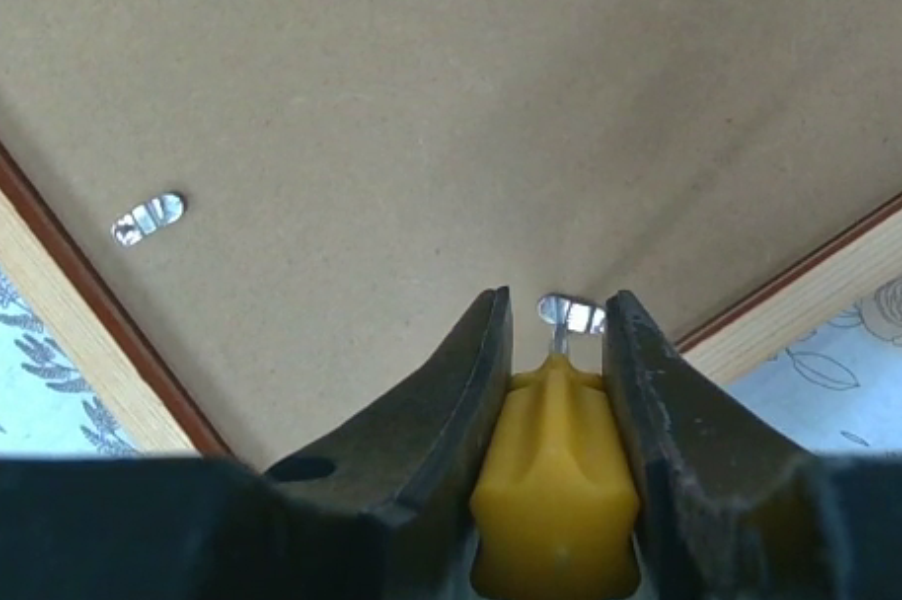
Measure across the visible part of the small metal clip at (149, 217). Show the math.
Actual span ≈ 2.2 cm
Opposite edges: (115, 236), (183, 199)
Apparent span = √((183 - 115)² + (236 - 199)²) = 77 px
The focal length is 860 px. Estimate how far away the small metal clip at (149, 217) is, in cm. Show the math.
Distance = focal length × actual span / apparent span = 860 × 2.2 / 77 = 24.6 cm
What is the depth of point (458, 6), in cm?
22.9
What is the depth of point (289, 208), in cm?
23.7
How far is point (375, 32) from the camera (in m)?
0.23
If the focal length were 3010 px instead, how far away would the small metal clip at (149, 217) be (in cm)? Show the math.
Distance = focal length × actual span / apparent span = 3010 × 2.2 / 77 = 86.0 cm
